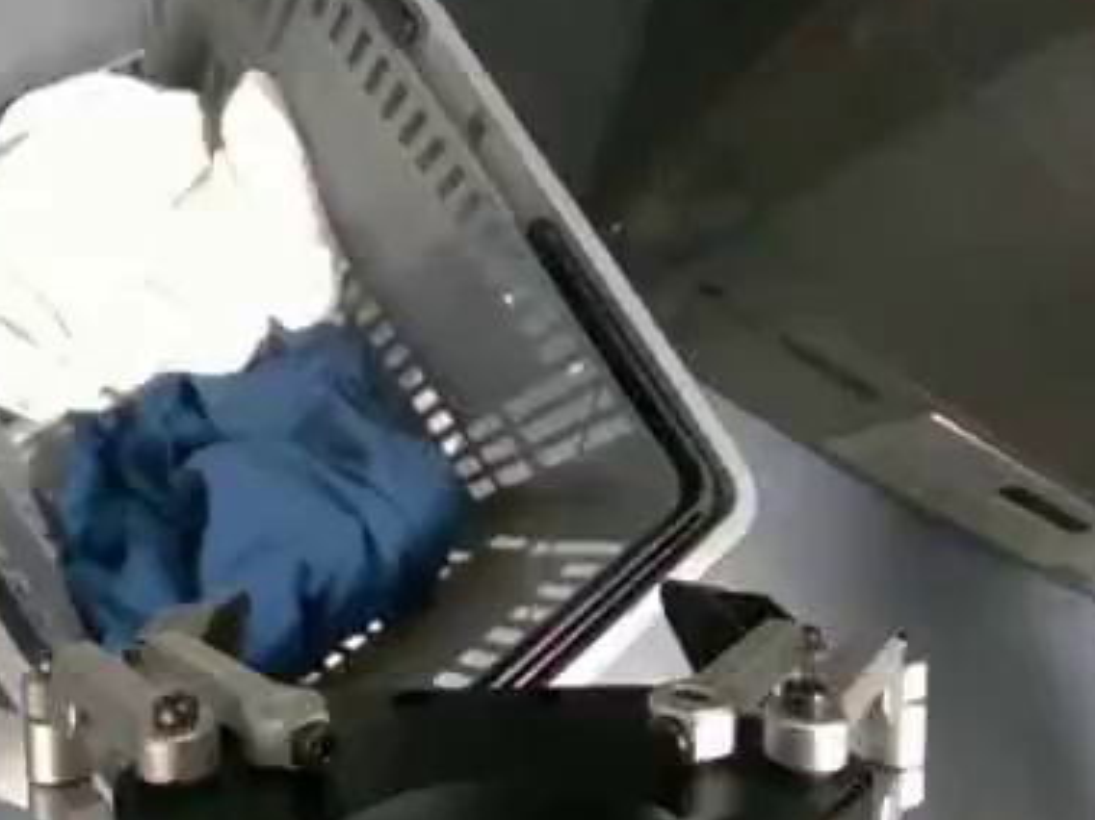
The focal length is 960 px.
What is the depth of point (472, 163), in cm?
45.2
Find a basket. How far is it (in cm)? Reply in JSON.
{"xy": [657, 422], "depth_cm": 43.8}
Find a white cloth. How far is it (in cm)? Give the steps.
Position in the image: (119, 232)
Endpoints: (67, 78), (152, 378)
Apparent size = √((152 − 67)² + (378 − 78)²) = 312 px
Actual size ≈ 17.4 cm
Depth = focal length × actual size ÷ apparent size = 960 × 17.4 ÷ 312 = 53.5 cm
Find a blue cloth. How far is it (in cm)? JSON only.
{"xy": [264, 492], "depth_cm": 46.2}
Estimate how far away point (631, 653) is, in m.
0.638
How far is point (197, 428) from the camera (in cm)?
52.4
